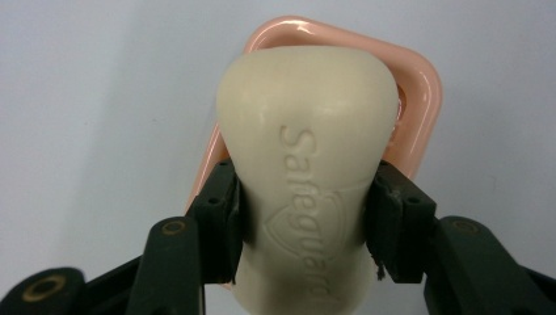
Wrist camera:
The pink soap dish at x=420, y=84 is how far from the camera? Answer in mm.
113 mm
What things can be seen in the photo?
bar of soap, pink dish, black gripper fingers
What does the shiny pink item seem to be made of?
plastic
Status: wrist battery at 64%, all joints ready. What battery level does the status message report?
The wrist battery is at 64%.
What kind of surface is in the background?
It is a plain, pale white or light grey surface.
